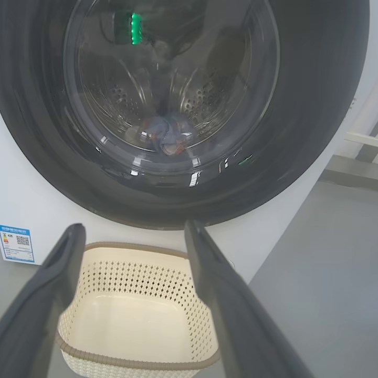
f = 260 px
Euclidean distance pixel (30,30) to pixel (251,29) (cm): 26.8
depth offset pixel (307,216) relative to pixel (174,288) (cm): 48.5
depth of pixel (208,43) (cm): 34.3
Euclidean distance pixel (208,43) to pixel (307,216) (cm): 87.2
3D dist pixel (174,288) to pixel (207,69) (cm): 43.8
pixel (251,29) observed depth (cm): 32.6
